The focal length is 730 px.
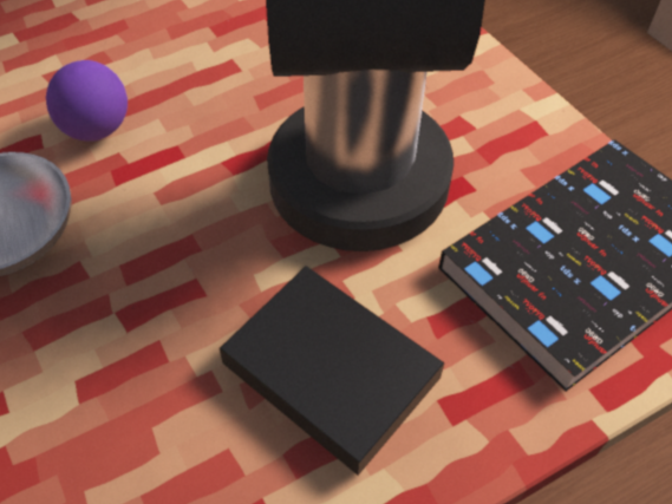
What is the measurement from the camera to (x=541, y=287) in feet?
1.679

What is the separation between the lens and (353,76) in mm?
455

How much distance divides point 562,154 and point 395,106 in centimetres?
20.0

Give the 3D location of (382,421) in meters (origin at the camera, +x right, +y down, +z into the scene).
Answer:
(0.028, 0.104, 0.452)

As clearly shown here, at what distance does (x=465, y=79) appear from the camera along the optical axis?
26.34 inches

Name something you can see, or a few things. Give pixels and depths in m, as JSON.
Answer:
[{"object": "book", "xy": [592, 260], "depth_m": 0.526}]

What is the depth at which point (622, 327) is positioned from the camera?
494mm

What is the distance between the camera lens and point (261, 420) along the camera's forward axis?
47.6cm

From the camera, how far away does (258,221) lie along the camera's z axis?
0.573m

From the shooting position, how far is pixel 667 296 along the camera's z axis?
50.8 centimetres

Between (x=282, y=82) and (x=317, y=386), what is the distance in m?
0.317

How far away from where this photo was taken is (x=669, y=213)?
21.68 inches

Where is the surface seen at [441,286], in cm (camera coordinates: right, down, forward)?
(7.6, 2.5, 53.9)
